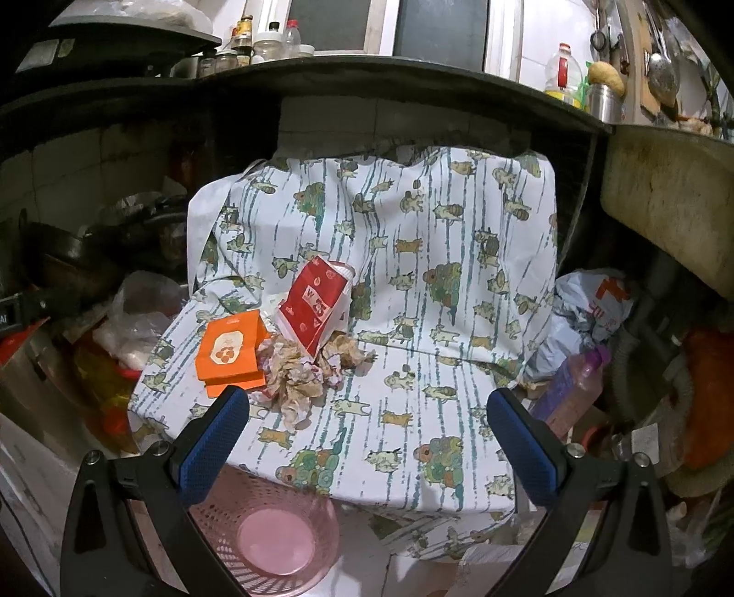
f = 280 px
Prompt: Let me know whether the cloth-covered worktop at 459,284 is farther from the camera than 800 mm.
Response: no

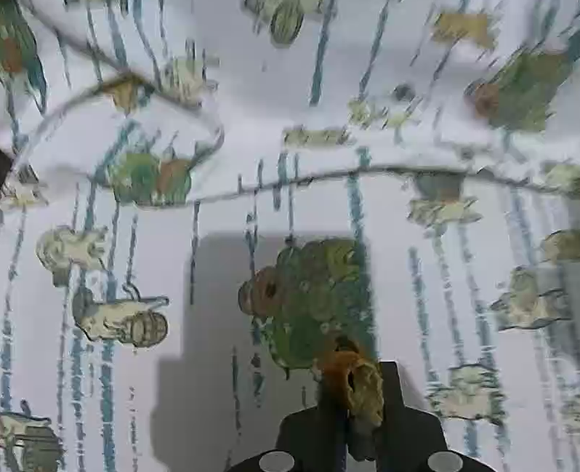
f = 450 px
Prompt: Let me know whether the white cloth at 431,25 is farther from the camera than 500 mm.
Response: no

